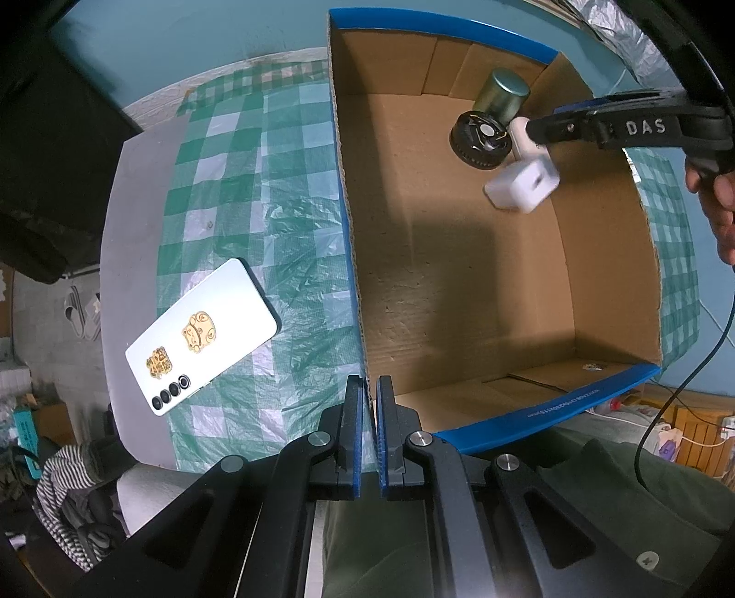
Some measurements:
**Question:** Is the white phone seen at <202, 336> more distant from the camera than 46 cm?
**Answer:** No.

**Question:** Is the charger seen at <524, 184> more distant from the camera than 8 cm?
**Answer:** Yes.

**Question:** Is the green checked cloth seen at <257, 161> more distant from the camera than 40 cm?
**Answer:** No.

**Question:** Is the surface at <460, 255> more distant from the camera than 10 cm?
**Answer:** Yes.

